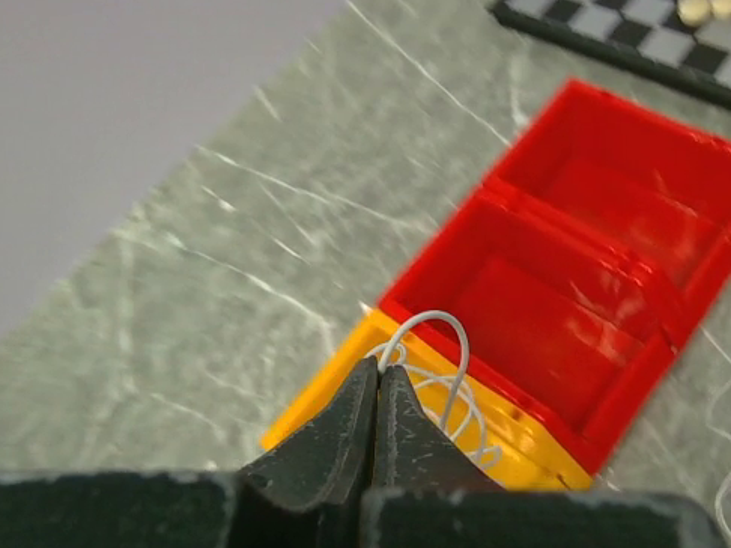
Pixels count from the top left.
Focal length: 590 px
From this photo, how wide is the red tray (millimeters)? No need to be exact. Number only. 182
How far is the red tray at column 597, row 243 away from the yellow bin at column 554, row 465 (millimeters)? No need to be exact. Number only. 148
